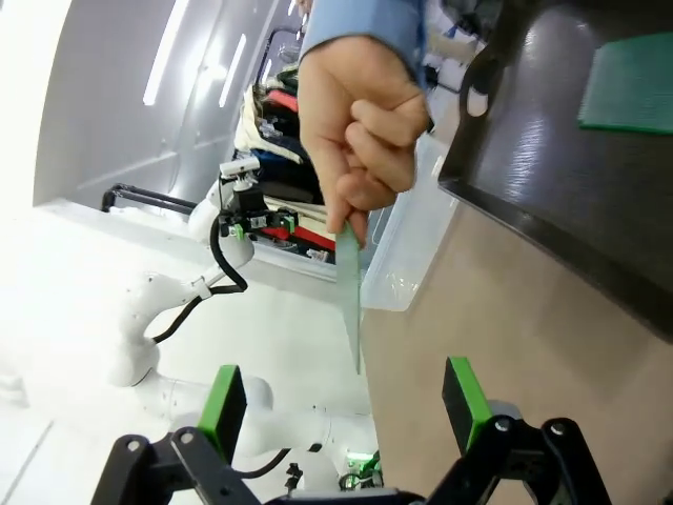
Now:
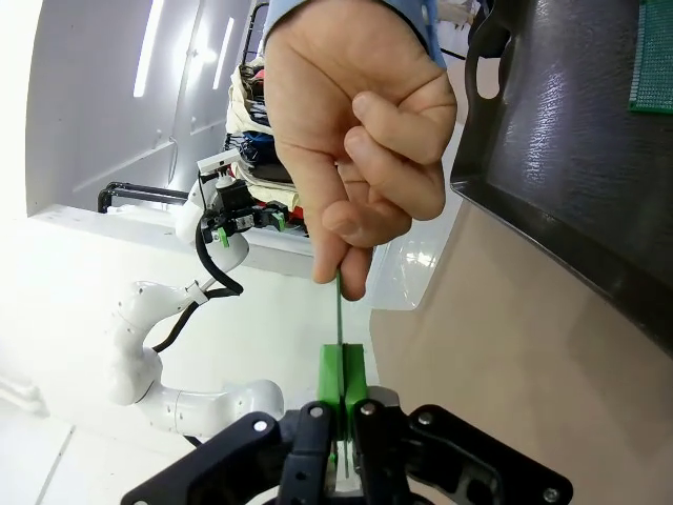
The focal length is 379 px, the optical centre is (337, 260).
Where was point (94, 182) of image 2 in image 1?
[98, 182]
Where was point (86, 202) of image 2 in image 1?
[90, 200]
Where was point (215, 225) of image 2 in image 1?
[232, 222]
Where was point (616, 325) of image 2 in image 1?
[569, 301]
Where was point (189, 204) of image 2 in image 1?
[206, 203]
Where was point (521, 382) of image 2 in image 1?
[493, 357]
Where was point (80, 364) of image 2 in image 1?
[67, 359]
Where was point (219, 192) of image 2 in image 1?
[236, 194]
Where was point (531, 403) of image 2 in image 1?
[502, 373]
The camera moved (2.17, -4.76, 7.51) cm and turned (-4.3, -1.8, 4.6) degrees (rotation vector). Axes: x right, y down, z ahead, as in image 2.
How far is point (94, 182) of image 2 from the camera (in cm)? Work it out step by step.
Match in image 1: (98, 182)
Lens distortion: too large to triangulate
Estimated depth ≈ 236.3 cm
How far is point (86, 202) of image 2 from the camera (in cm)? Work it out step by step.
Match in image 1: (90, 200)
Lens distortion: too large to triangulate
Estimated depth ≈ 232.0 cm
